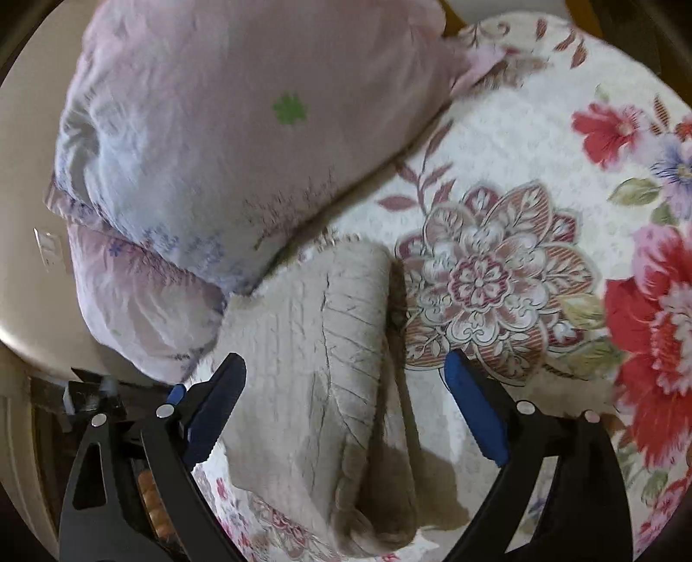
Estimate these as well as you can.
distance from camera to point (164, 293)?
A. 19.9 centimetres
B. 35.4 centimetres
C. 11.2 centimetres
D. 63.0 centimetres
B
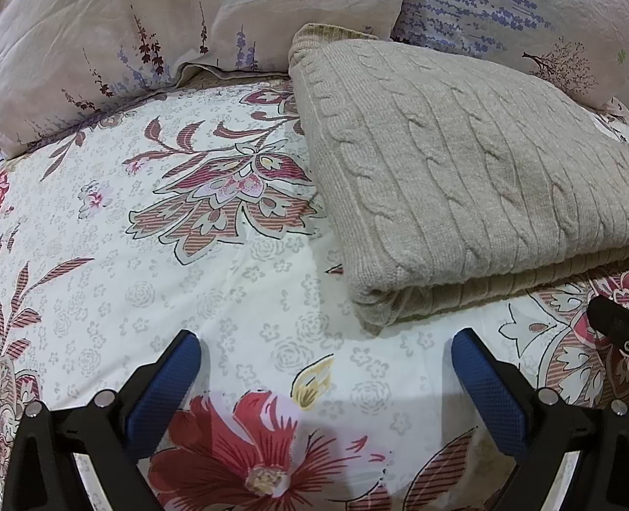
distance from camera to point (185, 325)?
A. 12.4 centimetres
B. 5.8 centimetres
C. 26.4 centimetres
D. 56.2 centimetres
A
